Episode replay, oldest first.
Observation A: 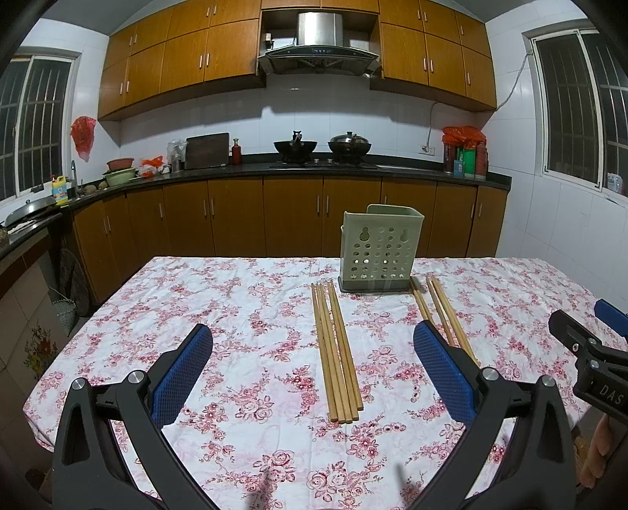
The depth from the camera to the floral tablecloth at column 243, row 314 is 1.2 feet.
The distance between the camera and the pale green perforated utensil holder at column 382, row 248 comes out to 1.3 feet.
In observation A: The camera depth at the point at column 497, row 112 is 4.6 feet.
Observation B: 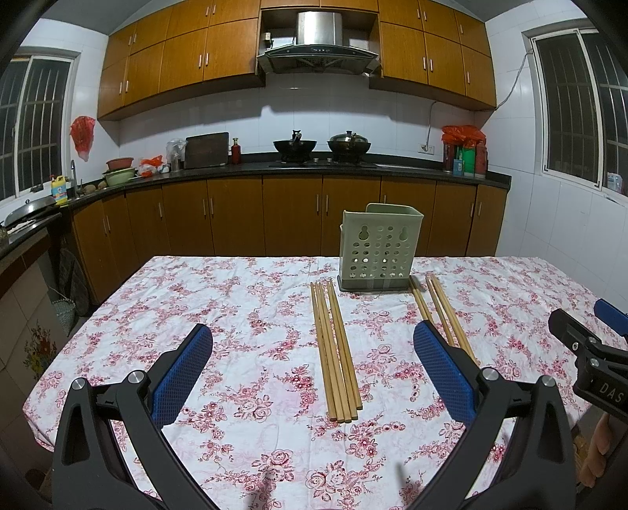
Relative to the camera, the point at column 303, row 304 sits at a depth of 1.3 feet.
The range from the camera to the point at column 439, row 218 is 5.2 feet.
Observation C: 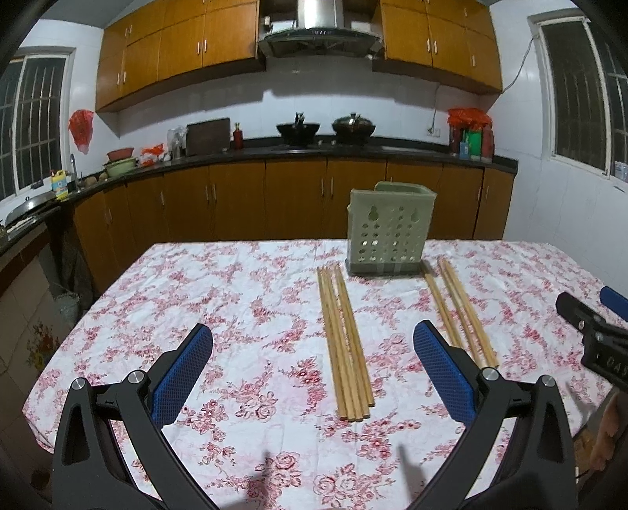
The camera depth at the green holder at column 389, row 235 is 1.2 feet.
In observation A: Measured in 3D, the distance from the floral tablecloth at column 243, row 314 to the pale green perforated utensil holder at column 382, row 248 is 0.8 feet.
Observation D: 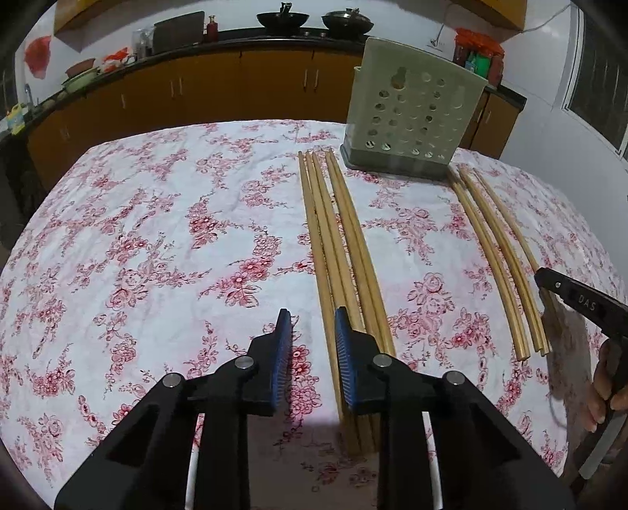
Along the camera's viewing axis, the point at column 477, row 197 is 0.8 feet out.
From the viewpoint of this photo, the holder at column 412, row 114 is 0.6 feet away.
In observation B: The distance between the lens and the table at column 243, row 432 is 0.6 feet.
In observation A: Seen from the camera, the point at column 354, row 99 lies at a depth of 5.7 feet.
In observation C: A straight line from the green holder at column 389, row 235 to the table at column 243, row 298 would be 0.8 feet long.
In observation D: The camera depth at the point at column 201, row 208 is 0.6 feet.
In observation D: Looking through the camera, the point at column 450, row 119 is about 0.6 feet away.
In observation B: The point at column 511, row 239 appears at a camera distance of 4.9 feet.
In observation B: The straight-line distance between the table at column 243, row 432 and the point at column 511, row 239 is 7.1 feet.
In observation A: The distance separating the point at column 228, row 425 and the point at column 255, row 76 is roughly 6.3 feet.
